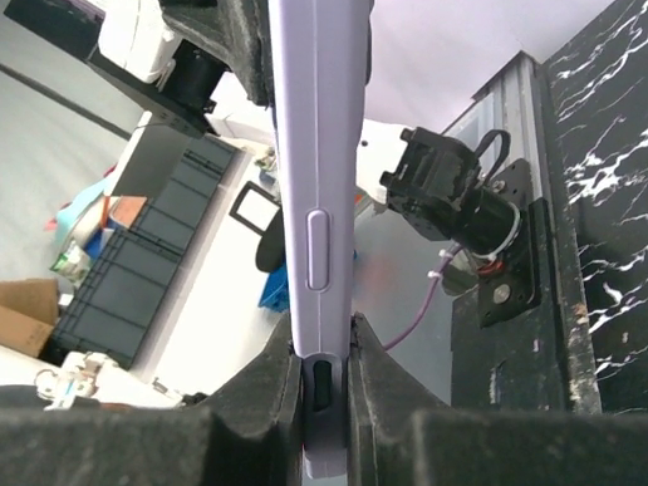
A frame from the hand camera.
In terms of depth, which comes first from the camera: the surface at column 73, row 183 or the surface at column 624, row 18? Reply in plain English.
The nearer one is the surface at column 624, row 18.
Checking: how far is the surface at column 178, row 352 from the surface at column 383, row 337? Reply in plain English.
Somewhere around 189.3 centimetres.
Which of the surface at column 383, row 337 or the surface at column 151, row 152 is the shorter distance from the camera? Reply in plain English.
It's the surface at column 383, row 337.
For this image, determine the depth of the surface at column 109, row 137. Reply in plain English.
It's 299.1 centimetres away.
